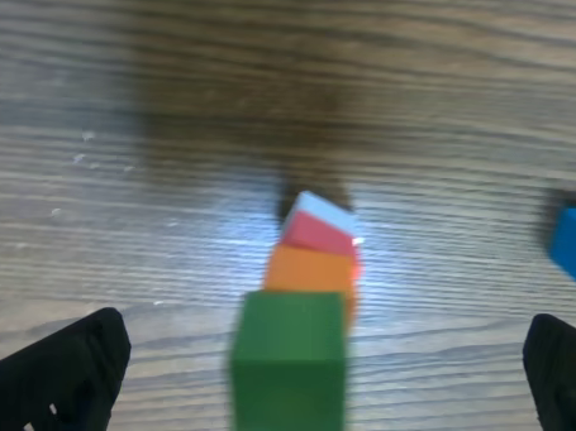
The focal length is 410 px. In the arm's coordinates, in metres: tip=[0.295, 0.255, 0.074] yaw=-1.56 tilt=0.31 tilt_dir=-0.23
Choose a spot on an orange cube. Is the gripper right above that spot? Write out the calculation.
Orange cube: at (314, 269)
Where the gripper would land: (327, 330)
Gap right in the picture ≈ -0.003 m
Gap up in the picture ≈ 0.004 m
Picture right, in the arm's axes = (cos(yaw), sin(yaw)) = (cos(-1.56), sin(-1.56)) = (0.011, -1.000)
Picture up, in the arm's axes = (-sin(yaw), cos(yaw)) = (1.000, 0.011)
Move = gap right × picture right + gap up × picture up = -0.003 × (0.011, -1.000) + 0.004 × (1.000, 0.011) = (0.004, 0.003) m
Goal = tip + move = (0.295, 0.255) + (0.004, 0.003) = (0.299, 0.258) m
Distance to move = √(0.004² + 0.003²) = 0.005 m
Lined up (within 0.02 m)? 0.005 < 0.02, so yes
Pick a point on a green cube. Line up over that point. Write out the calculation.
Green cube: at (289, 357)
Where the gripper would land: (327, 330)
Gap right in the picture ≈ -0.008 m
Gap up in the picture ≈ 0.001 m
Picture right, in the arm's axes = (cos(yaw), sin(yaw)) = (cos(-1.56), sin(-1.56)) = (0.011, -1.000)
Picture up, in the arm's axes = (-sin(yaw), cos(yaw)) = (1.000, 0.011)
Move = gap right × picture right + gap up × picture up = -0.008 × (0.011, -1.000) + 0.001 × (1.000, 0.011) = (0.001, 0.008) m
Goal = tip + move = (0.295, 0.255) + (0.001, 0.008) = (0.296, 0.263) m
Distance to move = √(0.001² + 0.008²) = 0.008 m
Lined up already (within 0.02 m)? 0.008 < 0.02, so yes
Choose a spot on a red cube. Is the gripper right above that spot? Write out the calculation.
Red cube: at (319, 234)
Where the gripper would land: (327, 330)
Gap right in the picture ≈ -0.002 m
Gap up in the picture ≈ 0.006 m
Picture right, in the arm's axes = (cos(yaw), sin(yaw)) = (cos(-1.56), sin(-1.56)) = (0.011, -1.000)
Picture up, in the arm's axes = (-sin(yaw), cos(yaw)) = (1.000, 0.011)
Move = gap right × picture right + gap up × picture up = -0.002 × (0.011, -1.000) + 0.006 × (1.000, 0.011) = (0.006, 0.002) m
Goal = tip + move = (0.295, 0.255) + (0.006, 0.002) = (0.301, 0.257) m
Distance to move = √(0.006² + 0.002²) = 0.006 m
Lined up (within 0.02 m)? 0.006 < 0.02, so yes
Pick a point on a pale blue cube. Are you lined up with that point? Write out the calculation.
Pale blue cube: at (325, 210)
Where the gripper would land: (327, 330)
Gap right in the picture ≈ 0.000 m
Gap up in the picture ≈ 0.006 m
Picture right, in the arm's axes = (cos(yaw), sin(yaw)) = (cos(-1.56), sin(-1.56)) = (0.011, -1.000)
Picture up, in the arm's axes = (-sin(yaw), cos(yaw)) = (1.000, 0.011)
Move = gap right × picture right + gap up × picture up = 0.000 × (0.011, -1.000) + 0.006 × (1.000, 0.011) = (0.006, 0.000) m
Goal = tip + move = (0.295, 0.255) + (0.006, 0.000) = (0.301, 0.255) m
Distance to move = √(0.006² + 0.000²) = 0.006 m
Lined up (within 0.02 m)? 0.006 < 0.02, so yes
